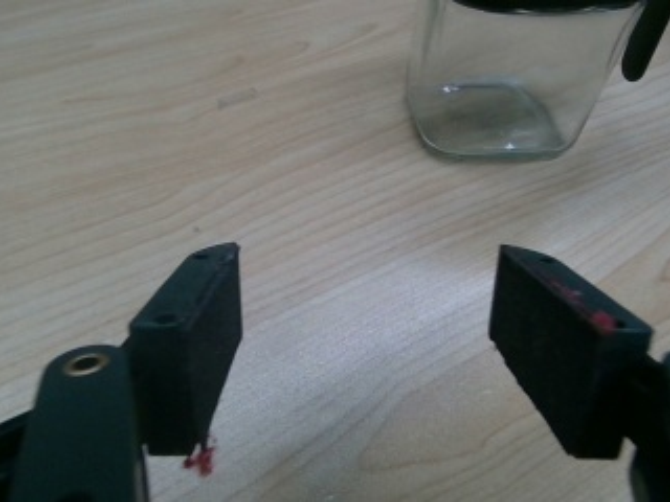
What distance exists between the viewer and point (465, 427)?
0.427 ft

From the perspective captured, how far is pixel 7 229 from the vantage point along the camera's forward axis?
175 mm

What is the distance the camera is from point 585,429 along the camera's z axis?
0.234ft

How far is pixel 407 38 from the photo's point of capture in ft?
0.924

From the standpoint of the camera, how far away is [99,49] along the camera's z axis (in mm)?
268

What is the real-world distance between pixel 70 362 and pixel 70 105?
0.701ft

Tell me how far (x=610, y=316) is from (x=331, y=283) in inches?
3.95

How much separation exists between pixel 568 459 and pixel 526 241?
3.14 inches

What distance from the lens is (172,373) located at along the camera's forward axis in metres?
0.068

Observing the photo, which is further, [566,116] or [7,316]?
[566,116]

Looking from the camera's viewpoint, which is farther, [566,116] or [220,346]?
[566,116]

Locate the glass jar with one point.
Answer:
(505, 88)

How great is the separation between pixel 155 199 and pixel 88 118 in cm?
7.6

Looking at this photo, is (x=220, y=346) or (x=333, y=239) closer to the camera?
(x=220, y=346)

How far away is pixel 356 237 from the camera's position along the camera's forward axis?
17.5 cm

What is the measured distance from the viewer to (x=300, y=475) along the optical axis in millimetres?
121

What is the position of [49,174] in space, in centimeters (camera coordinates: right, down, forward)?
(-12.6, -3.4, 19.6)

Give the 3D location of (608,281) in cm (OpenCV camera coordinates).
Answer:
(9.8, 1.1, 16.5)
